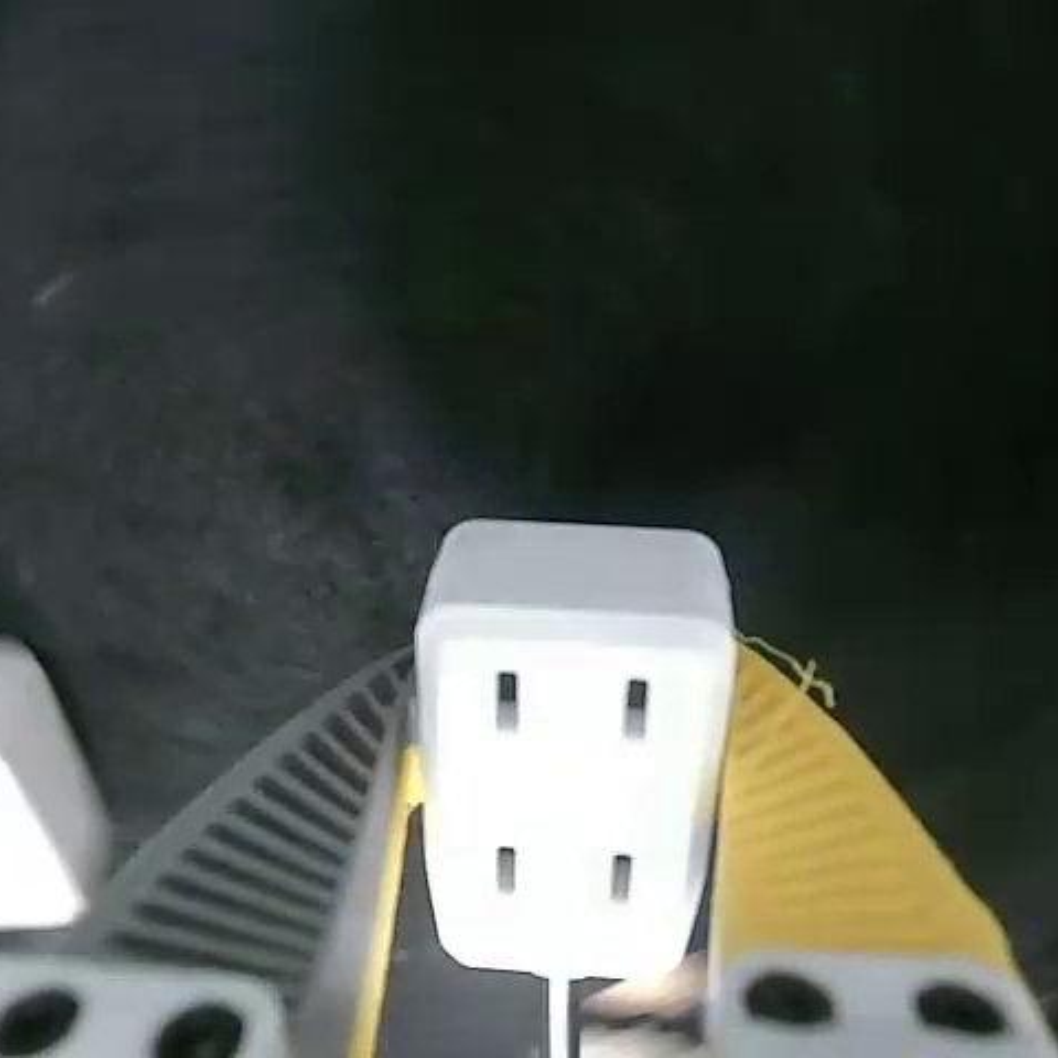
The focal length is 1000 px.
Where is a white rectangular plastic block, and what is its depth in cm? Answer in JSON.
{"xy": [576, 644], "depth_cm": 10.4}
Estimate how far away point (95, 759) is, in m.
0.166
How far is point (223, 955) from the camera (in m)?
0.080
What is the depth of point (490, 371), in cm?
12.1
